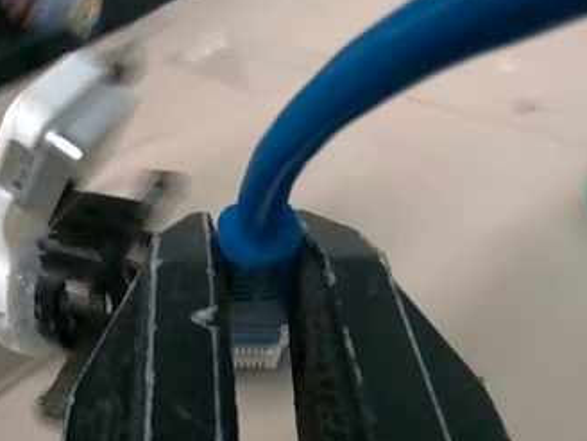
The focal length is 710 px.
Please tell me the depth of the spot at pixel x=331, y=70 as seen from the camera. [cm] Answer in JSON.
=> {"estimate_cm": 6.5}
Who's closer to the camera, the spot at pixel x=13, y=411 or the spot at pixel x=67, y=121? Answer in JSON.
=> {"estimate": "spot at pixel x=67, y=121"}
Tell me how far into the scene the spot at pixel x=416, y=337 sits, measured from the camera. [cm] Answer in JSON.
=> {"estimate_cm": 7.2}
